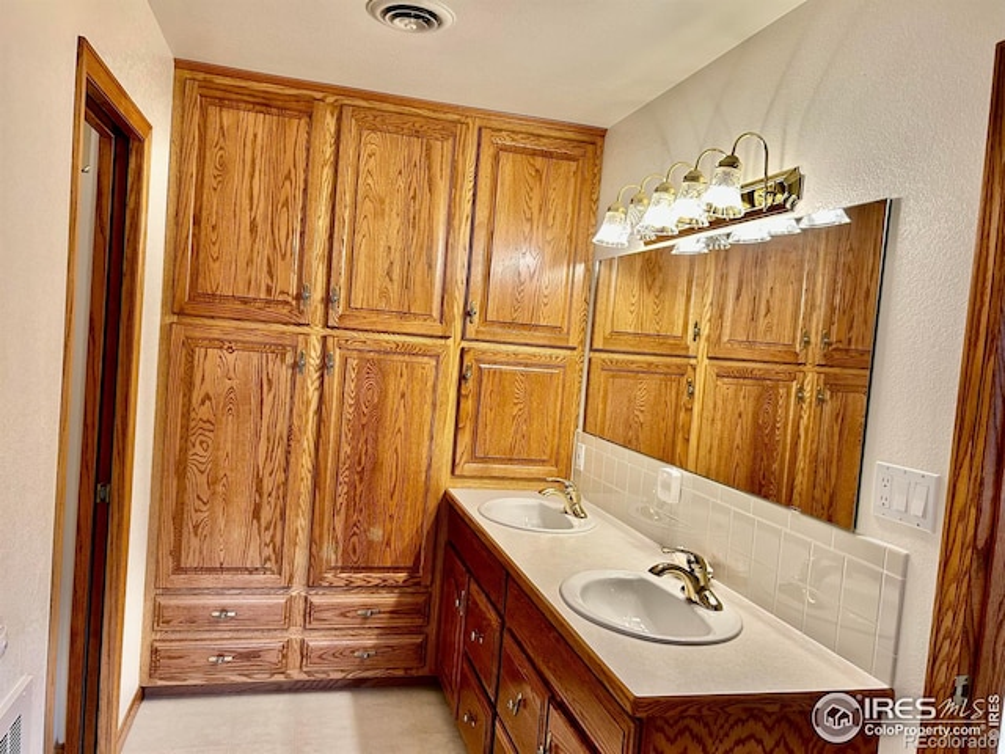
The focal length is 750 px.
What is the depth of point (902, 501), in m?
1.464
